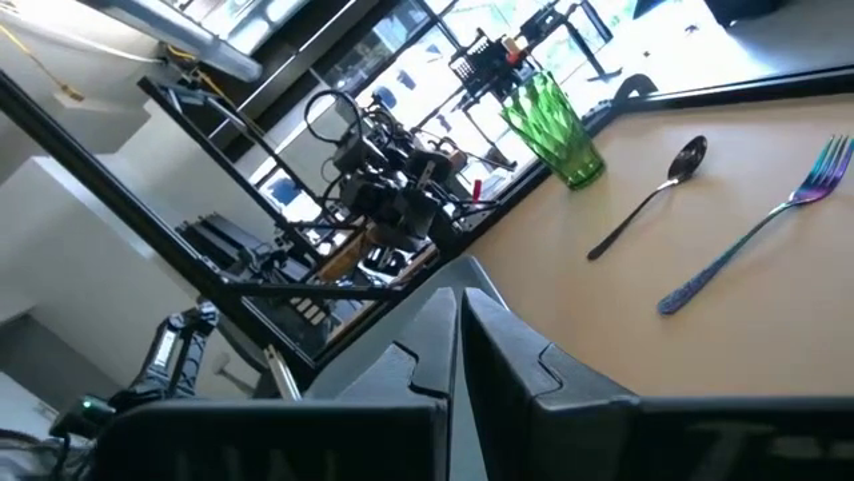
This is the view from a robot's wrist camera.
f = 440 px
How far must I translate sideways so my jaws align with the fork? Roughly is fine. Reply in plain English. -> Maybe 27 centimeters right.
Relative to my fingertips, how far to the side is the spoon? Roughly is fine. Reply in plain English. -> That's 25 centimeters right.
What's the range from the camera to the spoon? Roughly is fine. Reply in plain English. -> Looks like 43 centimeters.
